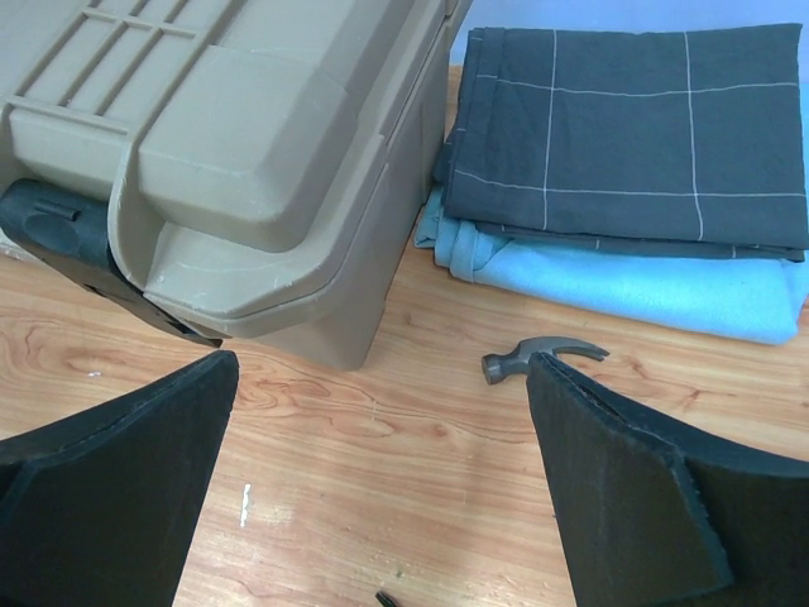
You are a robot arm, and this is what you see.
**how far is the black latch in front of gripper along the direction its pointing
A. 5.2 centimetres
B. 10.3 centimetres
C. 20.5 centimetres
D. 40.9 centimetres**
A

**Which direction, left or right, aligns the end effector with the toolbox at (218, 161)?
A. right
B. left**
B

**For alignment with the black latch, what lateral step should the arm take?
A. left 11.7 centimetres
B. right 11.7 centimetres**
A

